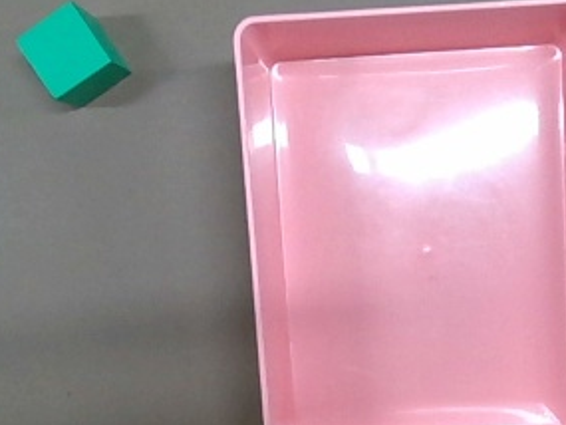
Checking: how far is the spot at pixel (370, 54) from my camera right now, in m? -> around 0.579 m
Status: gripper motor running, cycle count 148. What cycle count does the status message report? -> 148 cycles.
How much distance separates the camera from the spot at pixel (149, 265), in m? -> around 0.608 m
The pink tray seen at (414, 261) — depth, in m? -> around 0.585 m
What depth would a depth sensor at the camera report for the spot at pixel (497, 18), in m? -> around 0.508 m
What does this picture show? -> A green block sits on a grey surface beside an empty, shiny pink tray that is partly out of frame.
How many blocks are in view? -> One.
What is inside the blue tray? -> Nothing; the tray is pink and empty.
